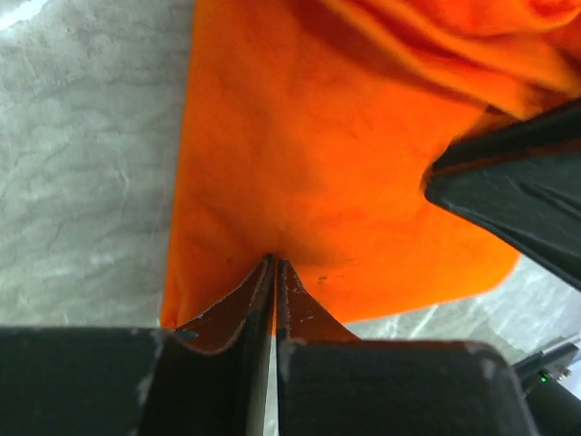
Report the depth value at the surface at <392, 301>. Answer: 202 millimetres
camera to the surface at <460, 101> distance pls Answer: 152 millimetres
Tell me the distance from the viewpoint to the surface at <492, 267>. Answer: 224 millimetres
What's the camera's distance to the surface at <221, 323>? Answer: 84 millimetres
